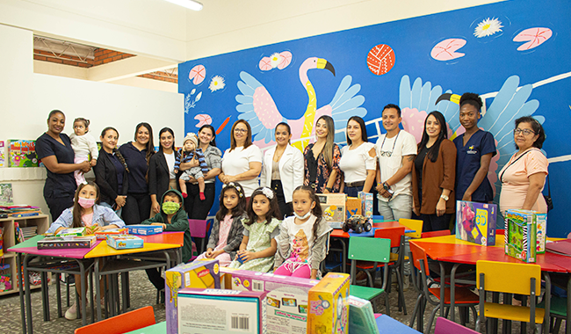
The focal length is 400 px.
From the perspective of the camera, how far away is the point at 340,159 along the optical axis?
4758 mm

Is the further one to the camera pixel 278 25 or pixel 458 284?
pixel 278 25

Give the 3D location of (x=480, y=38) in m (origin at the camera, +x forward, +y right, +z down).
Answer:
(4.50, 2.22, -1.46)

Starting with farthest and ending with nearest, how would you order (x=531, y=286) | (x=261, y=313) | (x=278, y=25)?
(x=278, y=25)
(x=531, y=286)
(x=261, y=313)

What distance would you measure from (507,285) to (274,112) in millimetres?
4395

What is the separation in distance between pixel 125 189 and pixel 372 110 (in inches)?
131

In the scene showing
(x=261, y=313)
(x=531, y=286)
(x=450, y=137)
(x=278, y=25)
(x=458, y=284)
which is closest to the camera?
(x=261, y=313)

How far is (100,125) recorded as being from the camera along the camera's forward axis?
5.97 metres

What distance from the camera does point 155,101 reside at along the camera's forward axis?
6.73 m

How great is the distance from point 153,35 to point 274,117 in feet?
8.64

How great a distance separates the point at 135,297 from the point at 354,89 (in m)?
3.71

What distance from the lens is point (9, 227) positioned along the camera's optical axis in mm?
4289

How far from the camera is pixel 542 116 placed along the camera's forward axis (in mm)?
4164

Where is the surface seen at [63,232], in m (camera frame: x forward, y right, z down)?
(3.24, -1.82, 0.54)

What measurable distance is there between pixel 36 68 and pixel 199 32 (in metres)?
5.01

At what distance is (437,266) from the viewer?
3.04 metres

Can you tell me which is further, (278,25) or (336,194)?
(278,25)

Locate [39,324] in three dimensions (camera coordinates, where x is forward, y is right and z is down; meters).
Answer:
(3.45, -2.14, 1.37)

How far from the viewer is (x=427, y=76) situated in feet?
15.8

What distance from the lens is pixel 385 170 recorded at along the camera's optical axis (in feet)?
15.1

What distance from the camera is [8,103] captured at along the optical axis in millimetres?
4973

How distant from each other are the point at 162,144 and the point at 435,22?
3.73 metres

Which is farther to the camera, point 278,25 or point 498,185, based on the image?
point 278,25
